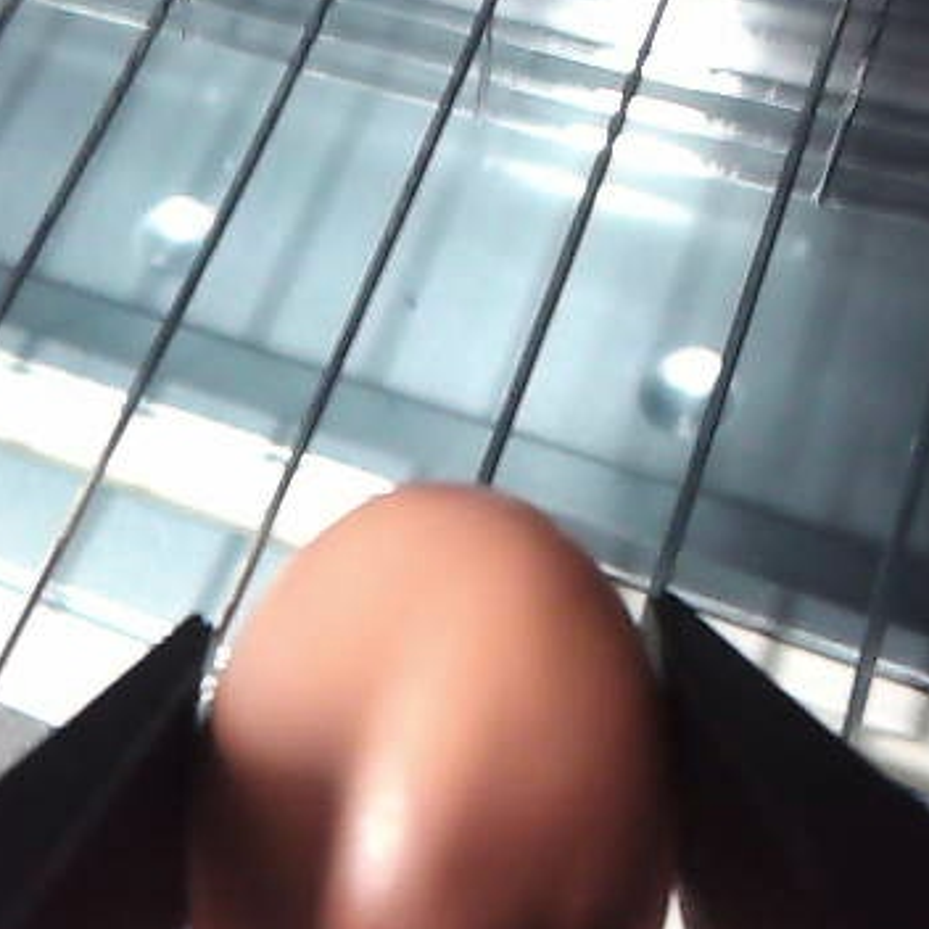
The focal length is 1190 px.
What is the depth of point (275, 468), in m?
0.183
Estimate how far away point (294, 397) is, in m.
0.196
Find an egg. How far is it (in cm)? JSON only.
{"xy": [431, 803], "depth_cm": 8.9}
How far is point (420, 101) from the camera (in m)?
0.234
